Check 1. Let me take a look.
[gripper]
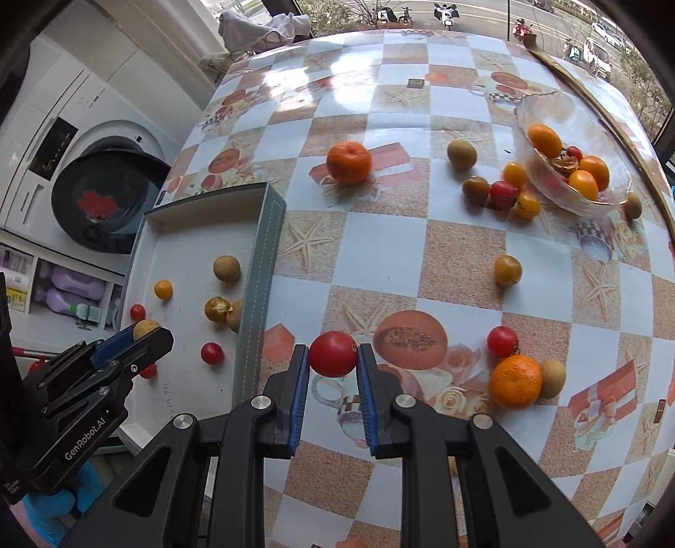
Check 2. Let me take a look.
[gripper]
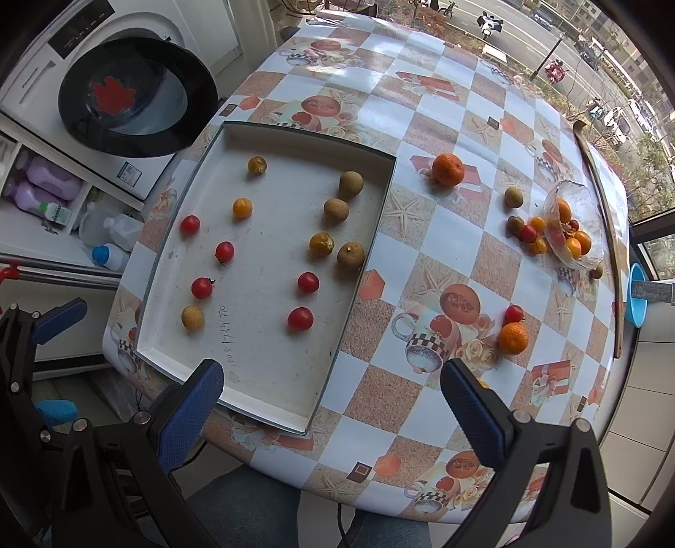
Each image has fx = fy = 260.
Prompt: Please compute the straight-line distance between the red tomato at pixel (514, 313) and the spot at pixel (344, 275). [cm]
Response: about 20.0 cm

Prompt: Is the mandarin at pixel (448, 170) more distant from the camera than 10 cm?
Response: yes

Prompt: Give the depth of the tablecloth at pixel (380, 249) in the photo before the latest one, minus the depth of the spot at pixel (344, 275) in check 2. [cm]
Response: -6.3 cm

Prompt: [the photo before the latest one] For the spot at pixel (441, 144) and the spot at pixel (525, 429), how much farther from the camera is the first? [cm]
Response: about 7.0 cm

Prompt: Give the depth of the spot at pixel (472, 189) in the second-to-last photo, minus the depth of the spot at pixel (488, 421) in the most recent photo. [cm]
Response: 10.0 cm

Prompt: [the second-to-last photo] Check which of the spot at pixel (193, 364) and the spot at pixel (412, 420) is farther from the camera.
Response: the spot at pixel (193, 364)

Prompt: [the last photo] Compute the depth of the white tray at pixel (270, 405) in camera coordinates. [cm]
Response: about 24.8 cm

